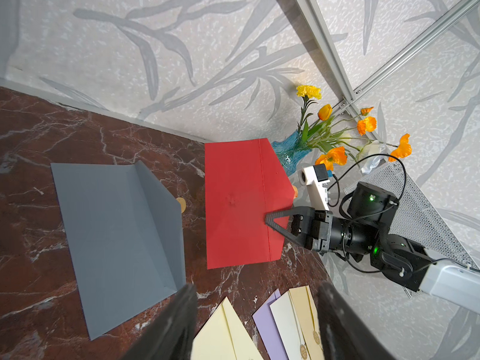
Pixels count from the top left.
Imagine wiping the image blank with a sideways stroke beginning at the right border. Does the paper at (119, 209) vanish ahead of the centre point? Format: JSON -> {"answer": "no"}
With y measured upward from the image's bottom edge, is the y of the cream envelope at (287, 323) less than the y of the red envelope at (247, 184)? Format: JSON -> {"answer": "yes"}
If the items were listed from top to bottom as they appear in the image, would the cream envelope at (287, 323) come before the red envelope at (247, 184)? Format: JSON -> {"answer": "no"}
